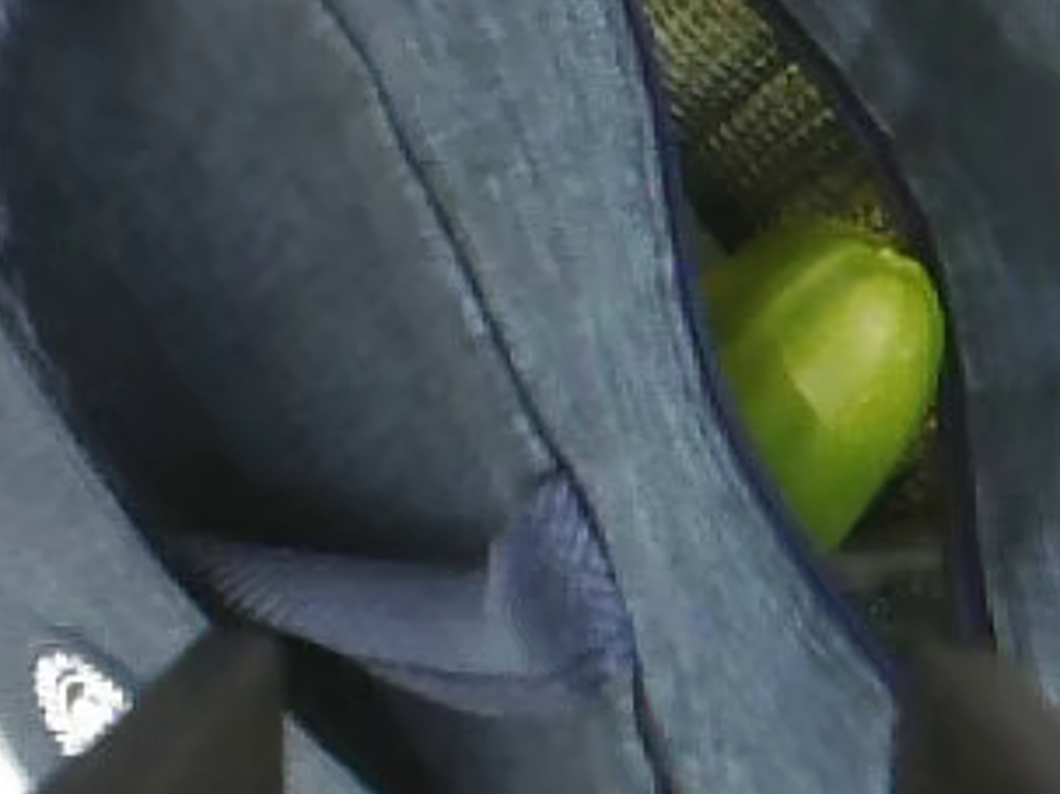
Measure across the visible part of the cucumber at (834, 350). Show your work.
True span ≈ 3.5 cm
Opposite edges: (765, 234), (905, 468)
Apparent span = √((905 − 765)² + (468 − 234)²) = 273 px
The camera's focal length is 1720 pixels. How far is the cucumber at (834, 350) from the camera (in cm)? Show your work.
Depth = focal length × true span ÷ apparent span = 1720 × 3.5 ÷ 273 = 22.1 cm
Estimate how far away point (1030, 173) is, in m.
0.214
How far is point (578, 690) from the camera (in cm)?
14.5
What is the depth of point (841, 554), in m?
0.220
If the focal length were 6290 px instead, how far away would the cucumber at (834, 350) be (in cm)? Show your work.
Depth = focal length × true span ÷ apparent span = 6290 × 3.5 ÷ 273 = 80.6 cm
